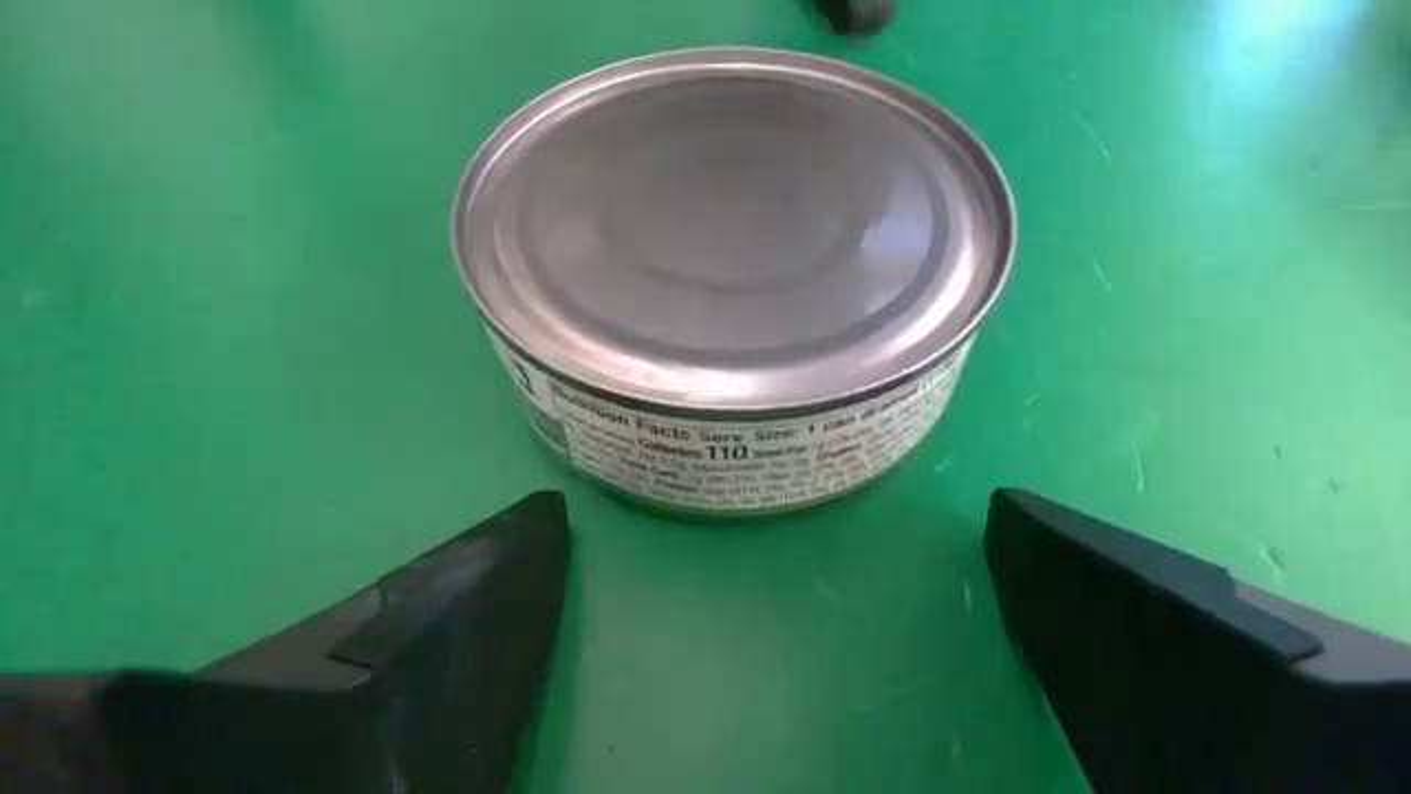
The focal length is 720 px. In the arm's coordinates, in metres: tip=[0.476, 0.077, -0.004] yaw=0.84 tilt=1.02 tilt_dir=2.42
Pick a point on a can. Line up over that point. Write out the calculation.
Can: at (733, 217)
Where the gripper would land: (786, 519)
Offset right in the picture: about -0.007 m
Offset up in the picture: about 0.034 m
Picture right, in the arm's axes = (cos(yaw), sin(yaw)) = (cos(0.84), sin(0.84)) = (0.667, 0.745)
Picture up, in the arm's axes = (-sin(yaw), cos(yaw)) = (-0.745, 0.667)
Move = offset right * picture right + offset up * picture up = -0.007 * (0.667, 0.745) + 0.034 * (-0.745, 0.667) = (-0.030, 0.017) m
Goal = tip + move = (0.476, 0.077) + (-0.030, 0.017) = (0.446, 0.094) m
Distance to move = sqrt((-0.030)^2 + 0.017^2) = 0.034 m
Already lined up (within 0.02 m)? 0.034 >= 0.02, so no
